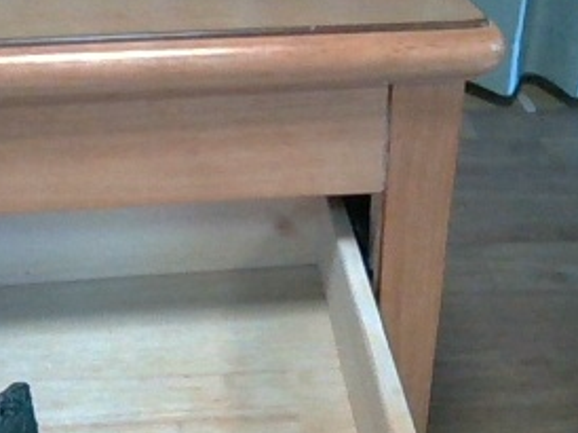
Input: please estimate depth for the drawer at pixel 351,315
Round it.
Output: roughly 43 centimeters
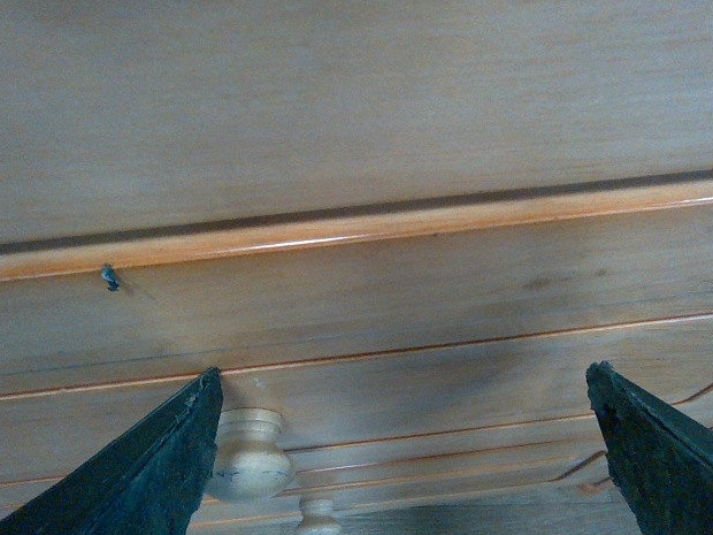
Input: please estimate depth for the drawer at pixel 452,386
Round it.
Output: roughly 11 centimeters
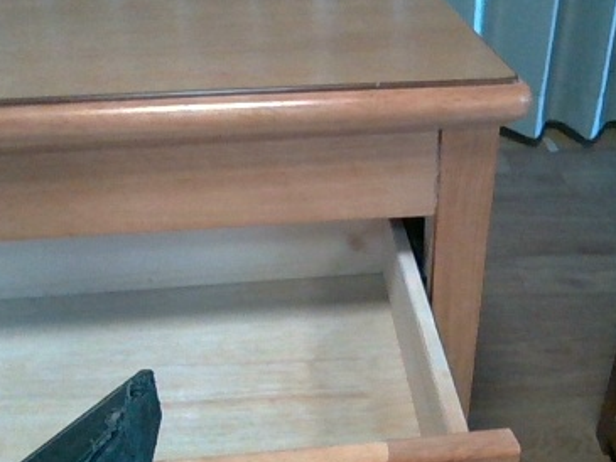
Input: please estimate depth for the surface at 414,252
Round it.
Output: roughly 47 centimeters
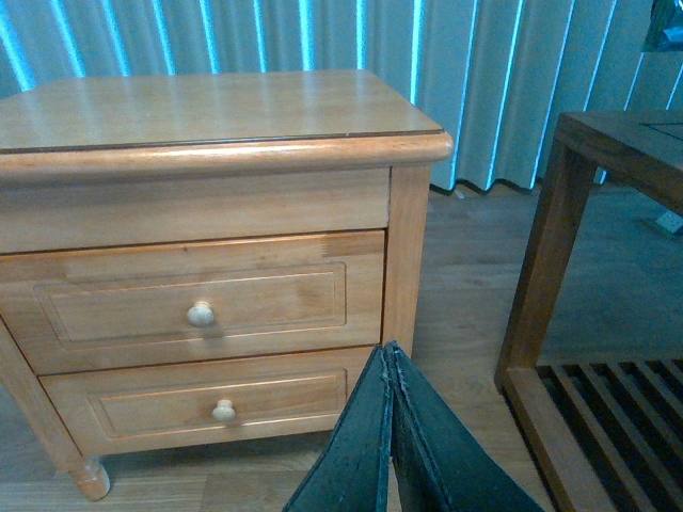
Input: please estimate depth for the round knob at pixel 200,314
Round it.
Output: roughly 40 centimeters
